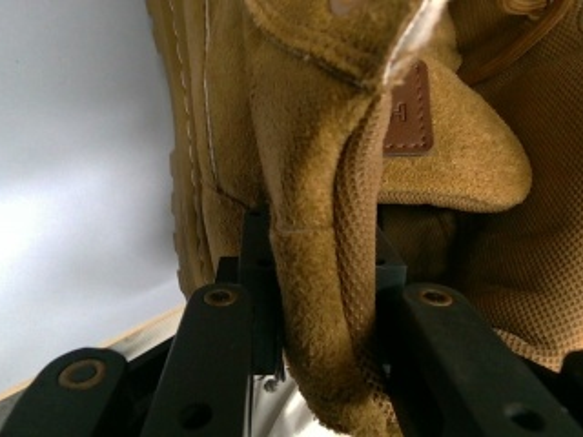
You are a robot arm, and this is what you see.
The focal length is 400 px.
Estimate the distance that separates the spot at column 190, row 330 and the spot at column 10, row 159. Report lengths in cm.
Approximately 16.4 centimetres
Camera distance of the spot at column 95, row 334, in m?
Approximately 0.221 metres
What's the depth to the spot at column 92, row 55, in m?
Approximately 0.181 metres
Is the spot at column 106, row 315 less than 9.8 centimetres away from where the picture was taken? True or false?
False
